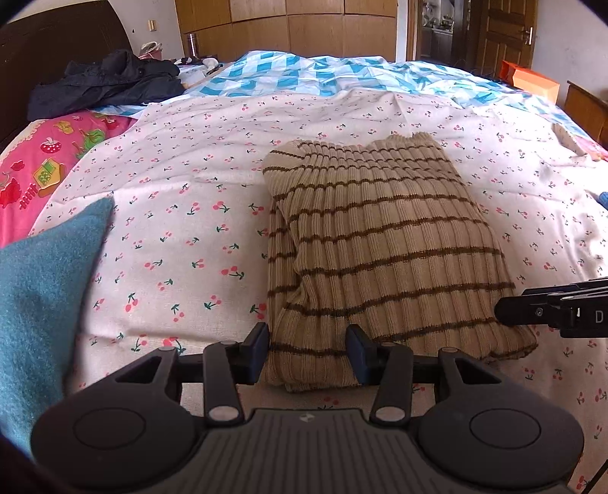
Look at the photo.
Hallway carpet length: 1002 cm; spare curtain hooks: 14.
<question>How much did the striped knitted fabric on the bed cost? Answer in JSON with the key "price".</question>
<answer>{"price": "can't tell from the photo"}</answer>
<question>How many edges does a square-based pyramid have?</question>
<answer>A square-based pyramid has eight edges.</answer>
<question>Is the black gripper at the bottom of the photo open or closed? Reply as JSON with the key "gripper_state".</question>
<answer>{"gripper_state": "open"}</answer>
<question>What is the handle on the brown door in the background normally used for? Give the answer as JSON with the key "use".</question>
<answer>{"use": "opening and closing the door"}</answer>
<question>For the log: distance between the dark jacket seen at 102,83 and the blue checked quilt seen at 323,76?</question>
<answer>59.5 centimetres</answer>
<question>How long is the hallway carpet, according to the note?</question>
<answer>The hallway carpet is 1002 cm long.</answer>
